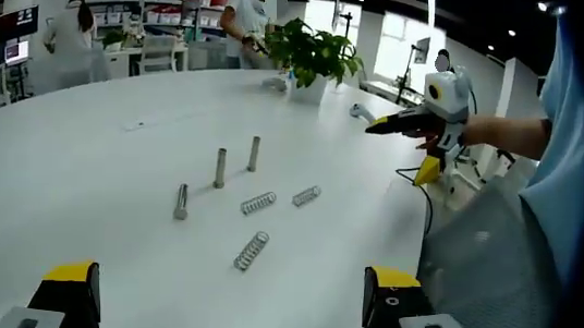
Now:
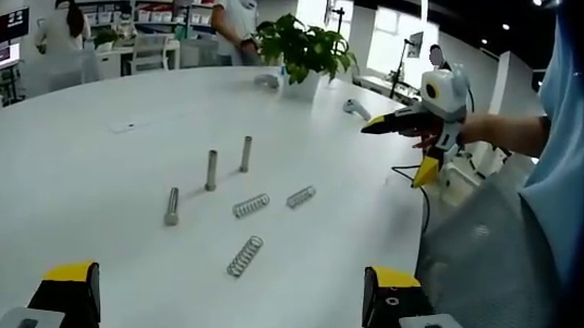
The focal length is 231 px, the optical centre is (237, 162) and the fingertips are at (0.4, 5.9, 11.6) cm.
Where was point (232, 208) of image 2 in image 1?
[240, 205]
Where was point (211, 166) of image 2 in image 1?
[220, 164]
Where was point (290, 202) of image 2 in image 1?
[296, 200]
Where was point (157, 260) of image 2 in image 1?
[164, 254]
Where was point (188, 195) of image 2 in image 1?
[196, 192]
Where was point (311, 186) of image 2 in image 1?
[316, 186]
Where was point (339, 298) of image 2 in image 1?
[341, 299]
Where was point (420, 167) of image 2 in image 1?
[421, 166]
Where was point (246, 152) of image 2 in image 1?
[254, 151]
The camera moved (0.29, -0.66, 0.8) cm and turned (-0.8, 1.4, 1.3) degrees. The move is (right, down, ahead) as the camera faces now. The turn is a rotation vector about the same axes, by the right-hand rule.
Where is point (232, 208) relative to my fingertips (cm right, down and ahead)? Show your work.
Same point in image 1: (240, 205)
Lens distortion: small
Without the rotation = (240, 205) rotated by (0.8, -1.4, -1.3) degrees = (235, 202)
Parallax in y = 202 - 208 = -6 px, too small to triangulate
Depth by eye ≈ 28.6 cm
Right of the camera = (x - centre x) * depth / focal length = (232 - 237) * 28.6 / 231 = -0.6 cm
Down from the camera = (y - centre y) * depth / focal length = (208 - 162) * 28.6 / 231 = 5.7 cm
From the fingertips = (right, down, depth) - fingertips = (-0.6, 5.7, 28.6) - (0.4, 5.9, 11.6) = (-1.0, -0.2, 17.0) cm
If I closed now, would that point be between the fingertips? no
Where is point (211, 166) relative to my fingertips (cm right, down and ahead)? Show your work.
Same point in image 1: (220, 164)
Lens distortion: small
Without the rotation = (220, 164) rotated by (0.8, -1.4, -1.3) degrees = (214, 161)
Parallax in y = 161 - 166 = -5 px, too small to triangulate
Depth by eye ≈ 30.5 cm
Right of the camera = (x - centre x) * depth / focal length = (211 - 237) * 30.5 / 231 = -3.4 cm
Down from the camera = (y - centre y) * depth / focal length = (166 - 162) * 30.5 / 231 = 0.5 cm
From the fingertips = (right, down, depth) - fingertips = (-3.4, 0.5, 30.5) - (0.4, 5.9, 11.6) = (-3.8, -5.4, 18.9) cm
If I closed now, would that point be between the fingertips? no
